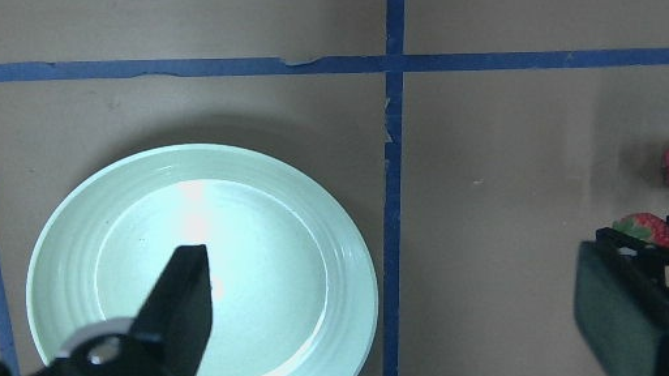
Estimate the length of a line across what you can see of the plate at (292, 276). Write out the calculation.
Real size ~ 19.3 cm
Edge pixels: (47, 222), (373, 332)
Size in pixels = sqrt((373 - 47)**2 + (332 - 222)**2) = 344 px
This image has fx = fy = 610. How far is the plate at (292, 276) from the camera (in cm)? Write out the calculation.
Depth = focal length * real size / size in pixels = 610 * 19.3 / 344 = 34.2 cm
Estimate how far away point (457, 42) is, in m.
0.341
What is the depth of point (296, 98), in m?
0.344
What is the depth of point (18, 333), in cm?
37.3
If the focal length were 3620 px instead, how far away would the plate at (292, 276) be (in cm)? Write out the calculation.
Depth = focal length * real size / size in pixels = 3620 * 19.3 / 344 = 203.1 cm
